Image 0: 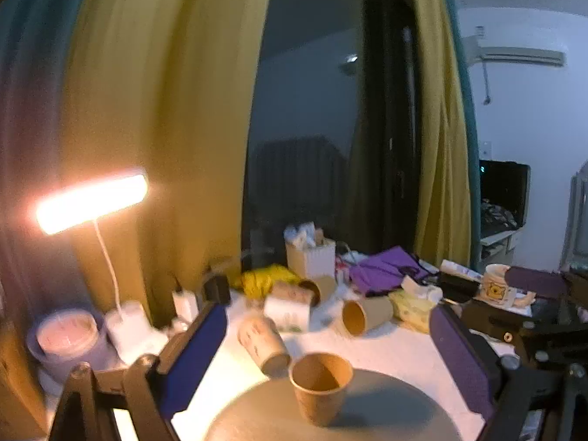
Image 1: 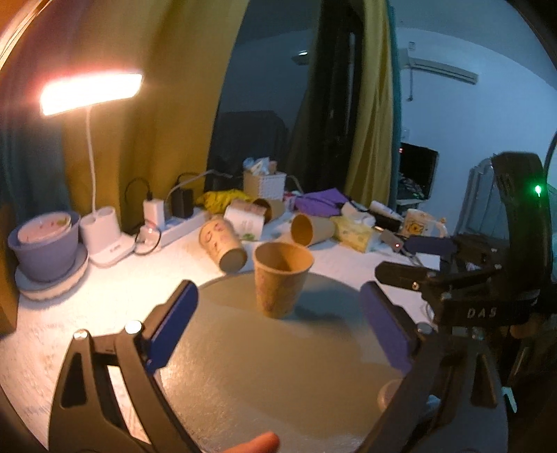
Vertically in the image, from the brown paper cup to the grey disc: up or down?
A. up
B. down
B
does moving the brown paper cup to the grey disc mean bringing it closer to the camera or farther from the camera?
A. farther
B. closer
B
